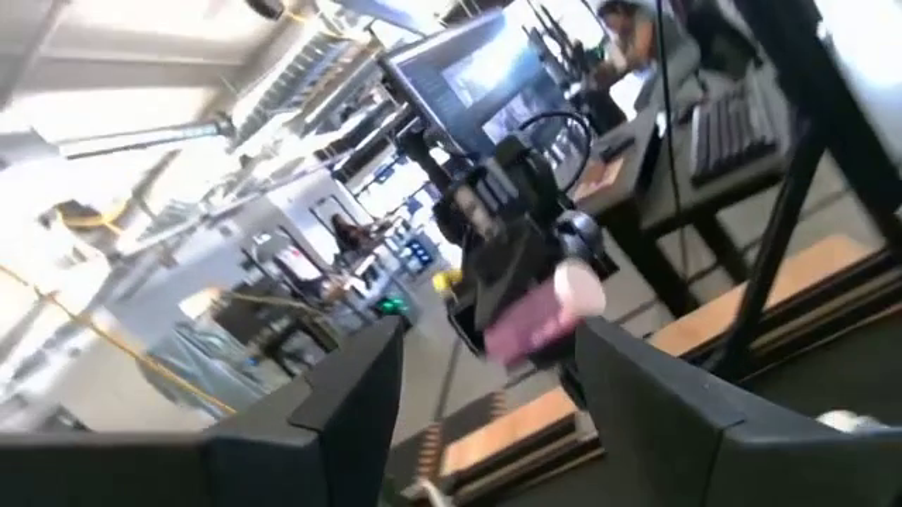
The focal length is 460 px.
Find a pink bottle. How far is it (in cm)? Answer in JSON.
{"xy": [536, 310], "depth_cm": 25.3}
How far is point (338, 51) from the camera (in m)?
4.271
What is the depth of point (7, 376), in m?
4.229
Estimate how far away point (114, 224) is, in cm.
432.7
